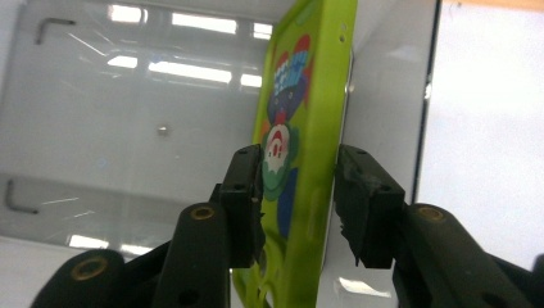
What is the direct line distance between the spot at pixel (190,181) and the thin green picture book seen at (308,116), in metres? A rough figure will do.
0.11 metres
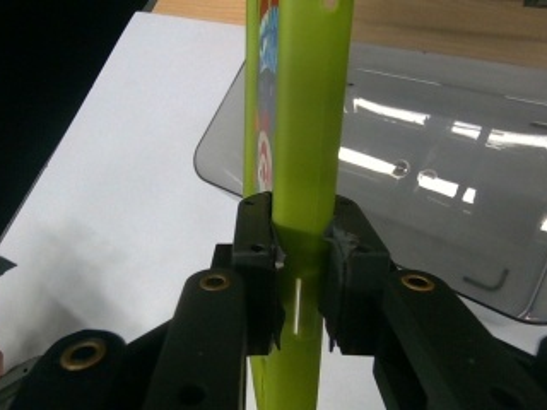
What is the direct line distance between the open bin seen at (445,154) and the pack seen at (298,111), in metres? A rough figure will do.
0.25 metres
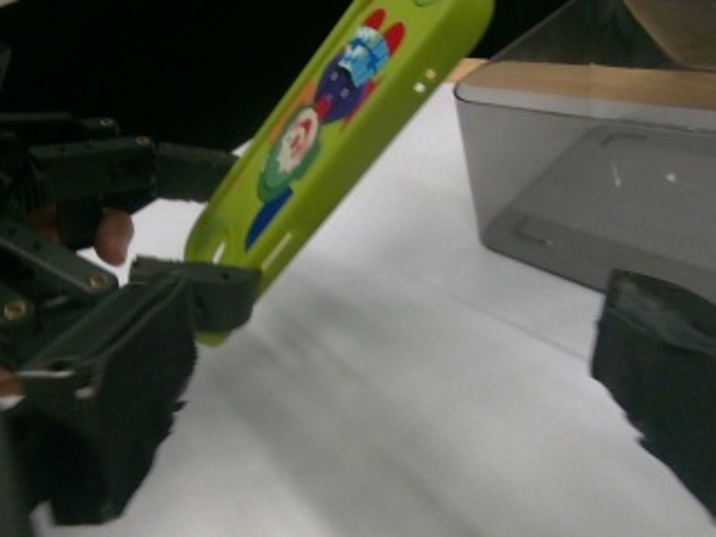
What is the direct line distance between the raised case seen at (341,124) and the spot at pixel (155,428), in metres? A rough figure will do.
0.10 metres
